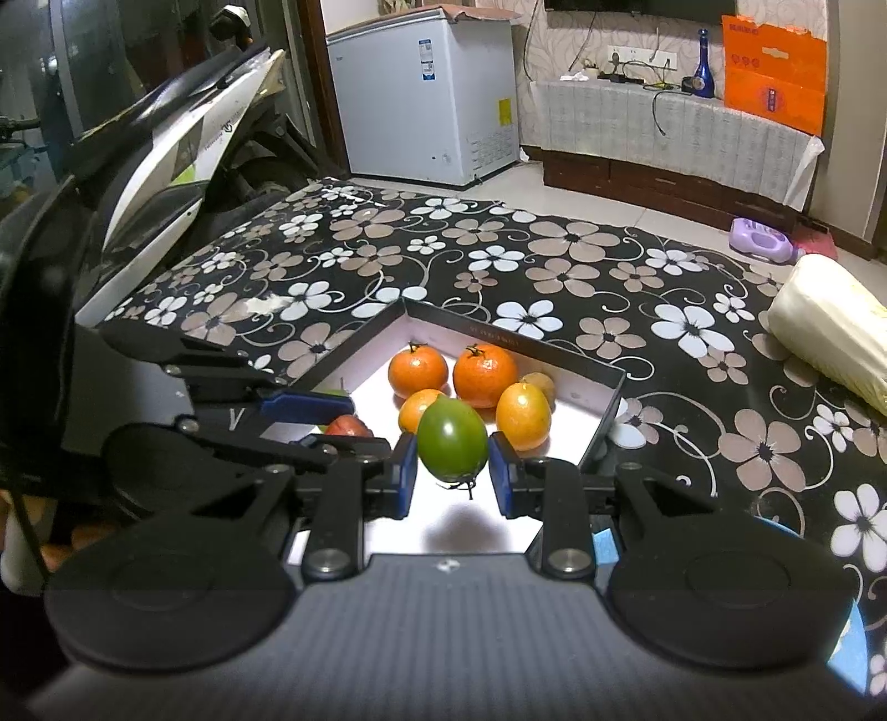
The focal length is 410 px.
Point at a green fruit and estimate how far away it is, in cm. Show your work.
Location: (450, 434)
Edge pixels: (450, 398), (453, 483)
Span in the image = √((453 − 450)² + (483 − 398)²) = 85 px
Real span ≈ 3.1 cm
Distance from the camera = focal length × real span / span in the image = 410 × 3.1 / 85 = 15.0 cm
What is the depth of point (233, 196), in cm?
110.5
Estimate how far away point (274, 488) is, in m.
0.08
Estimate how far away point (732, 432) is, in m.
0.23
